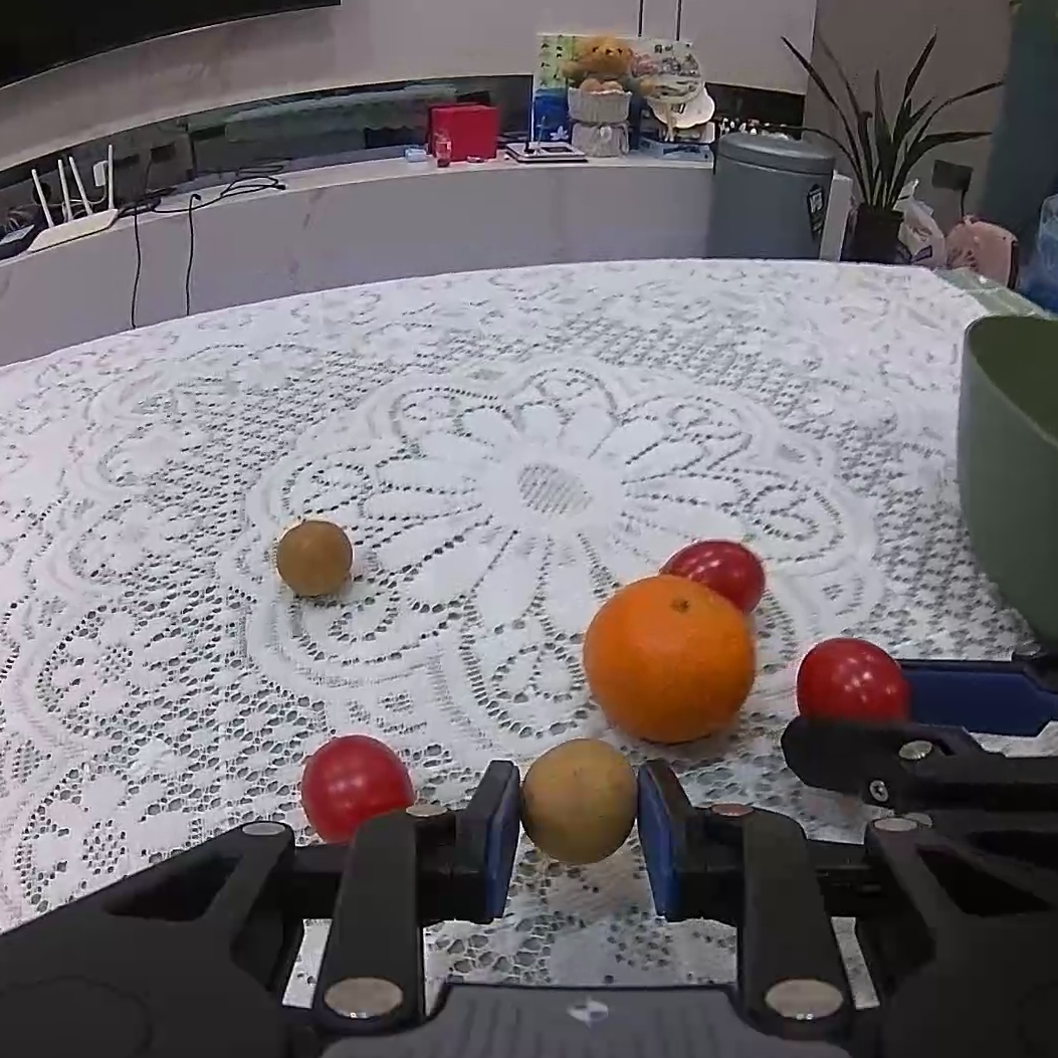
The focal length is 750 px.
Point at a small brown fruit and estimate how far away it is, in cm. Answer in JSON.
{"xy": [579, 801], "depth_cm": 14.4}
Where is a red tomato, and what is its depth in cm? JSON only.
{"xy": [355, 786], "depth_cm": 17.0}
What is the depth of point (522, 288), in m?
0.482
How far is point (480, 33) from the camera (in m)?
1.328
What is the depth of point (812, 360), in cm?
41.9
